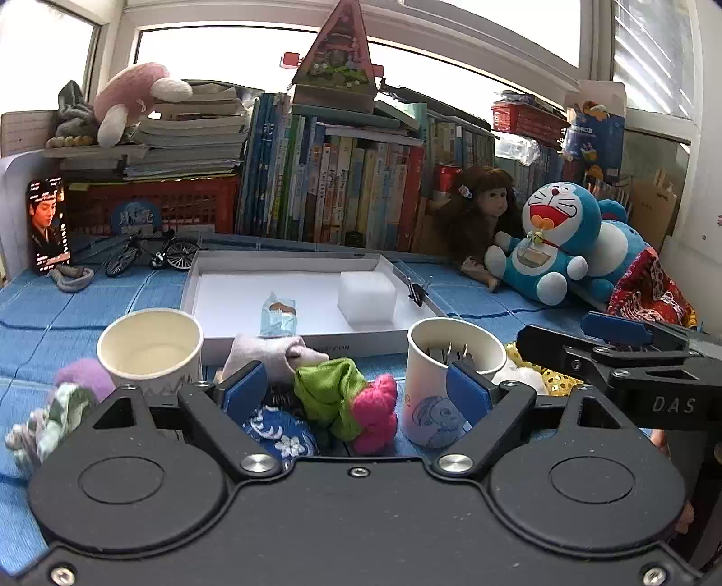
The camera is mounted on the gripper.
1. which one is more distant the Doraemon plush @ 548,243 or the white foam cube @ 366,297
The Doraemon plush is further.
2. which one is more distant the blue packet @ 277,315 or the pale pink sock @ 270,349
The blue packet is further.
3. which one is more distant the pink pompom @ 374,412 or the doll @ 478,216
The doll is further.
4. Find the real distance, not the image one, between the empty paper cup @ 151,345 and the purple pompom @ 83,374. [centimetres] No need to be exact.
They're about 8 centimetres apart.
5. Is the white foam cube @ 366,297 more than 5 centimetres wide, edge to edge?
yes
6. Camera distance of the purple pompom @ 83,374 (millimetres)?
Estimated at 202 millimetres.
